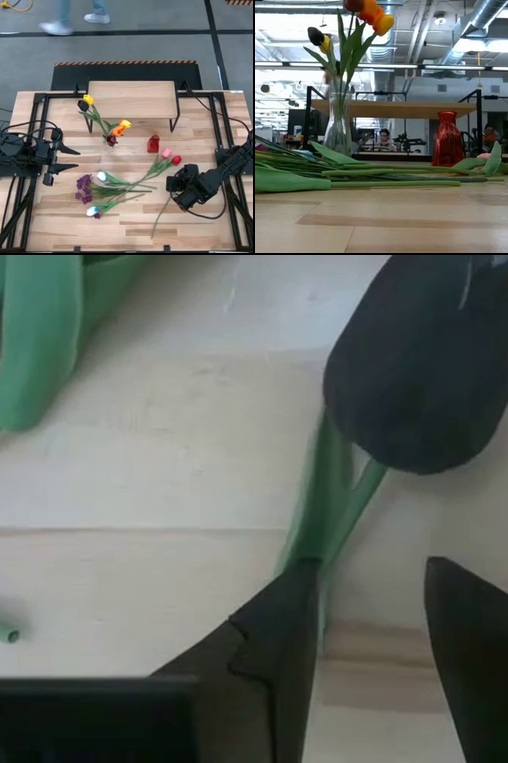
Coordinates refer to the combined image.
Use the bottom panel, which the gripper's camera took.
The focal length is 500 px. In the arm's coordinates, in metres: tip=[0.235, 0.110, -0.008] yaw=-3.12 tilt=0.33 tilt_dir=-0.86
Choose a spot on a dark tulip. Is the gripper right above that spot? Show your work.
Dark tulip: at (441, 343)
Going straight down, the gripper lands at: (377, 563)
Gap right in the image ~ 0.013 m
Gap up in the image ~ 0.045 m
Image right, in the arm's axes = (cos(yaw), sin(yaw)) = (cos(-3.12), sin(-3.12)) = (-1.000, -0.022)
Image up, in the arm's axes = (-sin(yaw), cos(yaw)) = (0.022, -1.000)
Move = gap right * image right + gap up * image up = 0.013 * (-1.000, -0.022) + 0.045 * (0.022, -1.000) = (-0.012, -0.045) m
New position = tip + move = (0.235, 0.110) + (-0.012, -0.045) = (0.223, 0.065) m
Length of the move = sqrt((-0.012)**2 + (-0.045)**2) = 0.047 m
Lined up (within 0.02 m)? 0.047 >= 0.02, so no
